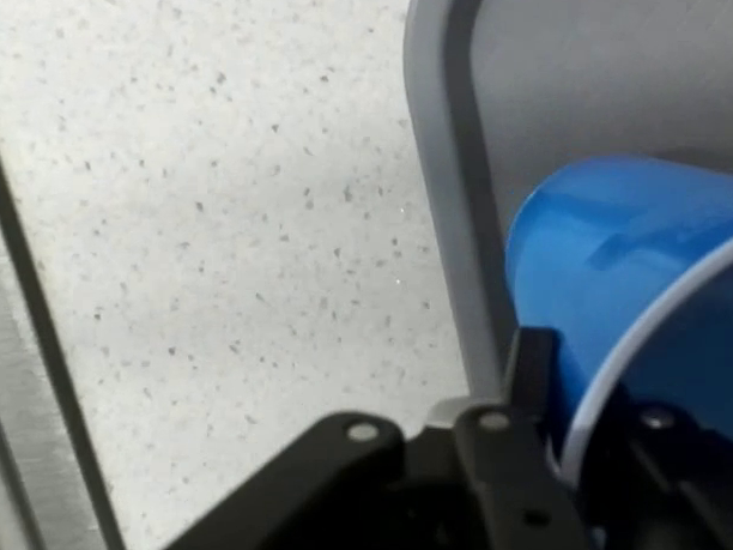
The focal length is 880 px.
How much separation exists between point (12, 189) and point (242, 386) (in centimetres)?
9.9

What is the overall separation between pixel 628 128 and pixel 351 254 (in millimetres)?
96

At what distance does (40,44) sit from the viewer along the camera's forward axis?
26.8 cm

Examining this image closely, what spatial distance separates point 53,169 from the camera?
0.924ft

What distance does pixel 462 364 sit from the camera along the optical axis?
0.993 ft

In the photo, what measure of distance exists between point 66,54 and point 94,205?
1.86 inches

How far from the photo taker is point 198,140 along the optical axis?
277mm

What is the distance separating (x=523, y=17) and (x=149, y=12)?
0.111m

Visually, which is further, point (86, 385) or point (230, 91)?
point (86, 385)

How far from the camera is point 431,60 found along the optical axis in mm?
263

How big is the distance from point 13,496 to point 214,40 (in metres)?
0.182

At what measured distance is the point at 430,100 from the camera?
0.267 m

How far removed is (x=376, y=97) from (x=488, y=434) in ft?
0.539

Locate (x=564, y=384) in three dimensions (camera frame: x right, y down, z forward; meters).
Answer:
(0.034, 0.019, 0.148)

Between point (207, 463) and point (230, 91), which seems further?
point (207, 463)

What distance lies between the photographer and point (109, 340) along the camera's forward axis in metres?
0.304

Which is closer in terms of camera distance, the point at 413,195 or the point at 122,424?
the point at 413,195

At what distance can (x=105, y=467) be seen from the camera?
32.3 cm

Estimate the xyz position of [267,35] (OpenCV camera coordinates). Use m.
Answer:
(-0.029, -0.071, 0.265)

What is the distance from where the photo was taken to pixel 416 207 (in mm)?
283

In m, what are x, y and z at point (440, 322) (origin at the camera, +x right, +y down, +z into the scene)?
(0.025, 0.016, 0.298)
